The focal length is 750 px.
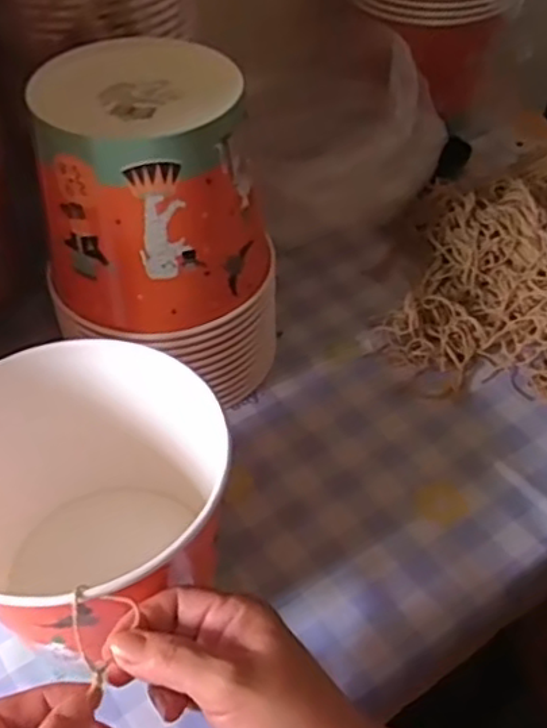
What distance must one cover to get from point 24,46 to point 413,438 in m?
0.397

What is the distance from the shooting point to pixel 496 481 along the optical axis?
21.06 inches

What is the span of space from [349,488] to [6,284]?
1.059 feet

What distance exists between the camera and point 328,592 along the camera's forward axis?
1.561 feet

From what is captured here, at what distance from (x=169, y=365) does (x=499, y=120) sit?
1.971ft

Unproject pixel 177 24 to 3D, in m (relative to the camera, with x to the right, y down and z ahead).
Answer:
(-0.070, -0.248, 0.574)

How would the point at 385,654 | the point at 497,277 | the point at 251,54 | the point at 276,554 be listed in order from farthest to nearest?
the point at 251,54, the point at 497,277, the point at 276,554, the point at 385,654

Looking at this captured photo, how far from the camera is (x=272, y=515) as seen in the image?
1.687 feet

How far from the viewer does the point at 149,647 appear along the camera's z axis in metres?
0.329

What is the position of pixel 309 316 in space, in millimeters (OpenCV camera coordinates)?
(33, -39, 659)

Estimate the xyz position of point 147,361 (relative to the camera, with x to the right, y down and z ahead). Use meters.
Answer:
(-0.071, 0.000, 0.433)

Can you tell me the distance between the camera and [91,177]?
44.7 centimetres

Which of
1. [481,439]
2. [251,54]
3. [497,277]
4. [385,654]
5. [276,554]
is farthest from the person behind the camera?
[251,54]

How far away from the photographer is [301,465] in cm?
54.6

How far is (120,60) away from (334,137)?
1.006 feet

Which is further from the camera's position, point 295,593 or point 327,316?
point 327,316

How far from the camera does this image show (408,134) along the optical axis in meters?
0.663

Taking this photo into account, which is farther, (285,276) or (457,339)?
(285,276)

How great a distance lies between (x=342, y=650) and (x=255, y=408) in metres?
0.204

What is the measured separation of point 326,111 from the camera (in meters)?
0.768

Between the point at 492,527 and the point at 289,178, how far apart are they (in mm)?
341

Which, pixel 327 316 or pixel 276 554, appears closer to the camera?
pixel 276 554

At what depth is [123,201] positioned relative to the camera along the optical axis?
453 millimetres
